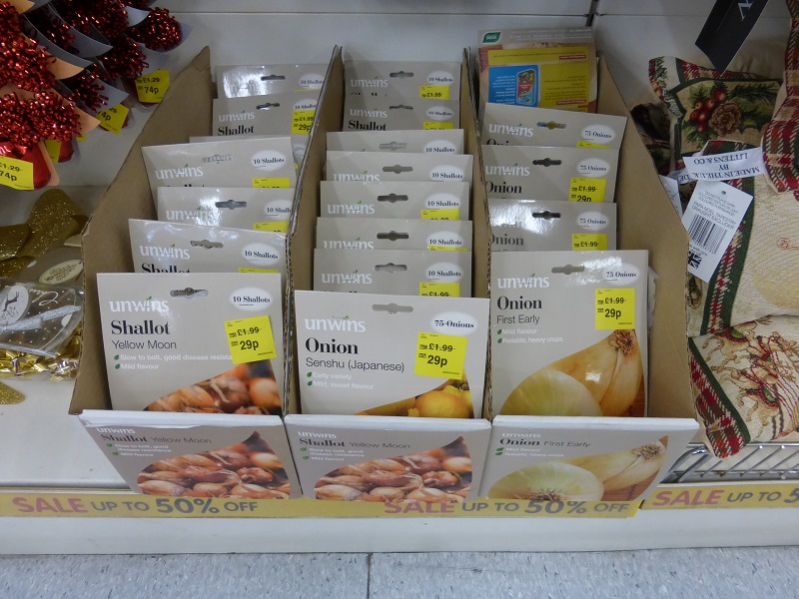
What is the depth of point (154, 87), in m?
0.673
